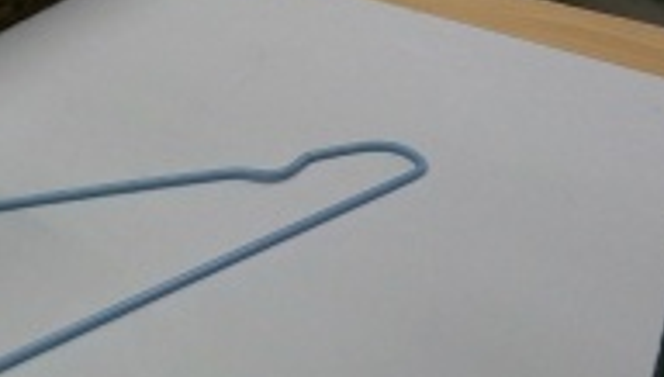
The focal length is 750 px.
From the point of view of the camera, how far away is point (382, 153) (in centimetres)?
37.3

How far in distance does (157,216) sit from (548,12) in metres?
0.309

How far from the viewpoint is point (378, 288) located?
0.304 metres

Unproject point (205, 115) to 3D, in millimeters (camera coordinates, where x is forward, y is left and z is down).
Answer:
(399, 68, -39)

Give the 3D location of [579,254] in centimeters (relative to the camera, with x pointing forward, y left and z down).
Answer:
(31.9, -9.8, 2.7)

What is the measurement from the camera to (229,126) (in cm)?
39.1

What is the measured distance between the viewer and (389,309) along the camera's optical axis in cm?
29.6

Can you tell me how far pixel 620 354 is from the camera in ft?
0.922

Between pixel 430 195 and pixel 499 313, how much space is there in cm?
7.2

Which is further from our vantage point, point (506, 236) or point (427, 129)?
point (427, 129)

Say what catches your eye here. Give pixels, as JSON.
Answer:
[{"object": "hanger", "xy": [191, 181]}]

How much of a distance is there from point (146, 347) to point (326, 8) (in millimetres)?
284

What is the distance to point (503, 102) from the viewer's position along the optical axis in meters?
0.405

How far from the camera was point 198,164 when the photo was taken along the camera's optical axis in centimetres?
36.8

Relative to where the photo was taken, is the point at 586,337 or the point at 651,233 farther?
the point at 651,233

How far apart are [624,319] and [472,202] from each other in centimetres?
8.1

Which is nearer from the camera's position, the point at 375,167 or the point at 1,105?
the point at 375,167

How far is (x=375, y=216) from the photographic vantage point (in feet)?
1.108
